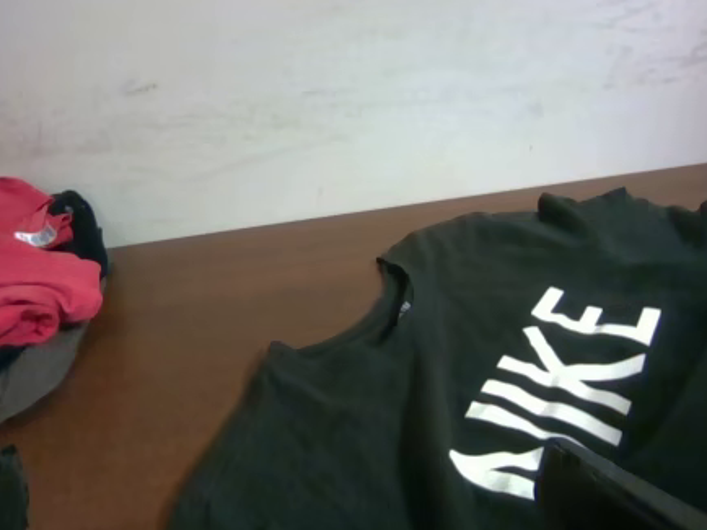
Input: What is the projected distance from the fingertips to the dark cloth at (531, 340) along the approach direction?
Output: 272 millimetres
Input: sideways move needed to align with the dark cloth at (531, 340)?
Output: 188 millimetres to the right
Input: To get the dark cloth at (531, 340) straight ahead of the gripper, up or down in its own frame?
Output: down
